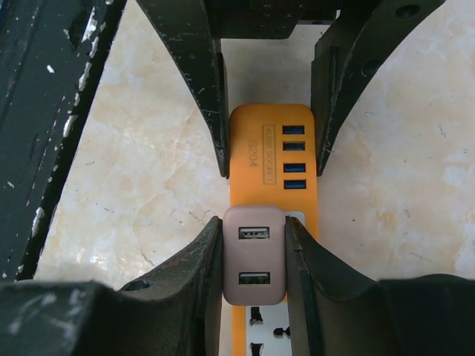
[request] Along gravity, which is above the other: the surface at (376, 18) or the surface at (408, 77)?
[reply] the surface at (376, 18)
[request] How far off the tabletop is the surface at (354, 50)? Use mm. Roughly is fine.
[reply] 89 mm
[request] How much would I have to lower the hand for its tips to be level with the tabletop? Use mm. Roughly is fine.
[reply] 59 mm
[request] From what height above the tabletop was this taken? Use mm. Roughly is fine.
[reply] 209 mm
